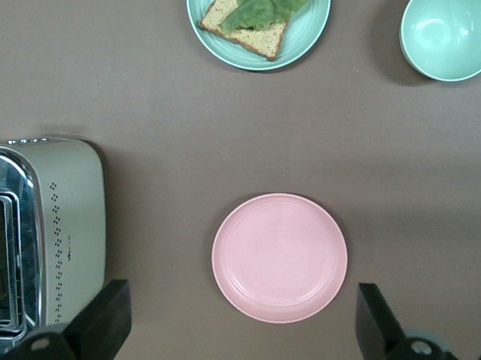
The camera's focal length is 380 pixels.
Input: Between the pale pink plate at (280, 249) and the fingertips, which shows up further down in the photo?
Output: The fingertips are further down in the photo.
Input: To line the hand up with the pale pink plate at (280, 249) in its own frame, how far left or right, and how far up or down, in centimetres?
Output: Move the gripper 2.7 cm right and 11.0 cm down.
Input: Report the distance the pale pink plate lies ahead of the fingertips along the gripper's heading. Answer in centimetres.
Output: About 40.8 cm along the axis.
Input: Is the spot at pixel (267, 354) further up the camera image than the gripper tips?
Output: No.
